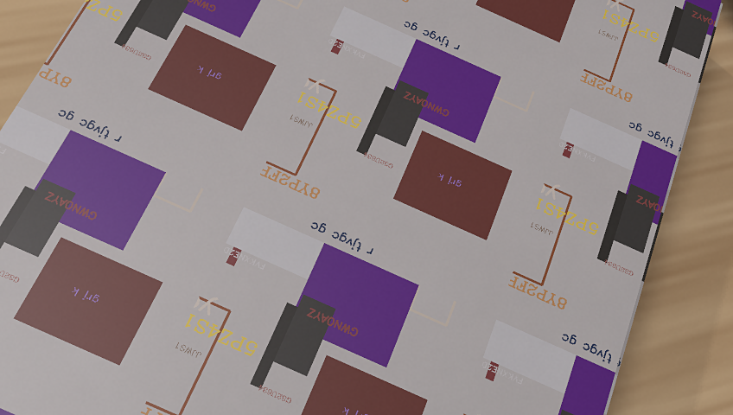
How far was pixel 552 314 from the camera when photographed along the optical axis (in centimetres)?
27.5

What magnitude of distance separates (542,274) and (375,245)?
4.2 centimetres

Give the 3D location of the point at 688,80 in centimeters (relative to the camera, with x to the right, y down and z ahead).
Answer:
(8.9, -3.5, 31.5)

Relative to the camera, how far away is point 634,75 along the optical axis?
12.28 inches

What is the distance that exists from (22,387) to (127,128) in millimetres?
67

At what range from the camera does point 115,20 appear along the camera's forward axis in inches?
11.25

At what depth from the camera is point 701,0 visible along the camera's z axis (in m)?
0.329

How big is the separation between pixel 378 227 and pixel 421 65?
0.050 metres

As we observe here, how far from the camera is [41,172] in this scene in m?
0.264

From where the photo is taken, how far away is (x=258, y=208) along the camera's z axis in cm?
27.1

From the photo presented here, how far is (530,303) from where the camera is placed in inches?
10.84

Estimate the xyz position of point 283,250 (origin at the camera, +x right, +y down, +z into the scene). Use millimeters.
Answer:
(-20, 10, 268)

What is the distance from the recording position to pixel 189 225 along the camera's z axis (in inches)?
10.47

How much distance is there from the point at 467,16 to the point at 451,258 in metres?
0.072

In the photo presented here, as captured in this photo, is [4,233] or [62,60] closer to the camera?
[4,233]

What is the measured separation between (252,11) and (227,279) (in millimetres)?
75

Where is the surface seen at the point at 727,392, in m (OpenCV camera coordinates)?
(0.095, 0.049, 0.300)

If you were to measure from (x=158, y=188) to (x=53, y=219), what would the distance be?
0.025 meters

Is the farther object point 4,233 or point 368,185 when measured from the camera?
point 368,185

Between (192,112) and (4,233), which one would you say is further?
(192,112)

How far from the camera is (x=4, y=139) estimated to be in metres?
0.266
